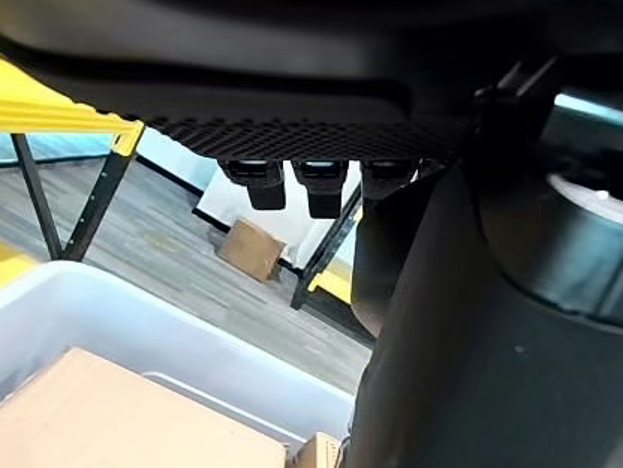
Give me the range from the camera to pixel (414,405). ~6.6 centimetres
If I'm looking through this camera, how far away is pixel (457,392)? ~6.0 centimetres
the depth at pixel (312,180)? ~14.2 centimetres
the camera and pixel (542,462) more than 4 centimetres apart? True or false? true
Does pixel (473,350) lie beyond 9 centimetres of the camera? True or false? false
